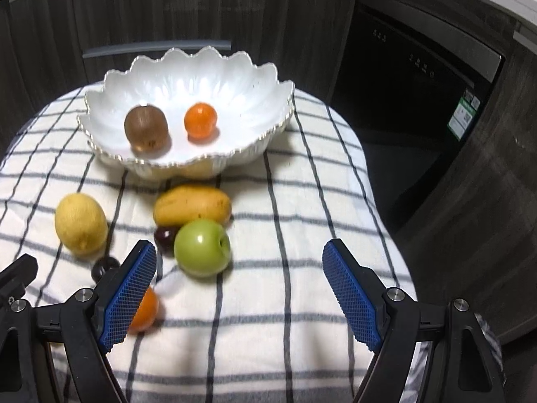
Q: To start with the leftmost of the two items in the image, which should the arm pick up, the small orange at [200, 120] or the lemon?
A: The lemon
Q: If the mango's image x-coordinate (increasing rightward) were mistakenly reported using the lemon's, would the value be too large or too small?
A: Too small
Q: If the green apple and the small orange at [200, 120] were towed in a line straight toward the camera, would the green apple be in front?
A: Yes
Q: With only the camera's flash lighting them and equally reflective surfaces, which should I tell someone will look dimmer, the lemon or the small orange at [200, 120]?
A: The small orange
